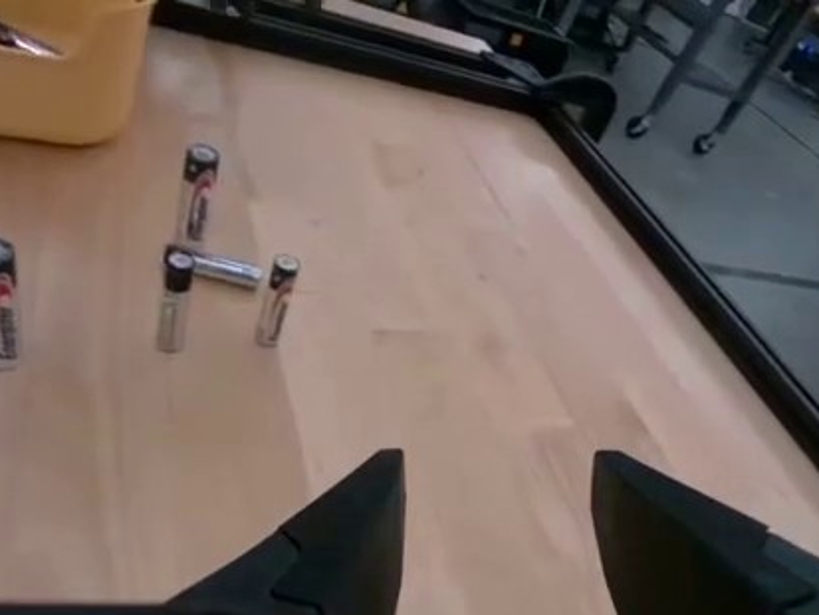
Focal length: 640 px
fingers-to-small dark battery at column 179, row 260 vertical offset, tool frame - up by 1 cm
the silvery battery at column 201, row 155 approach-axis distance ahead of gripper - 18 cm
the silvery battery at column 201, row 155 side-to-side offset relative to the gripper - left by 11 cm
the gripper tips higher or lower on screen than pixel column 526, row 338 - lower
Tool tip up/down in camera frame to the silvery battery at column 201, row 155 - up
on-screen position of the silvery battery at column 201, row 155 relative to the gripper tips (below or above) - above
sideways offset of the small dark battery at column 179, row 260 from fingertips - left by 10 cm
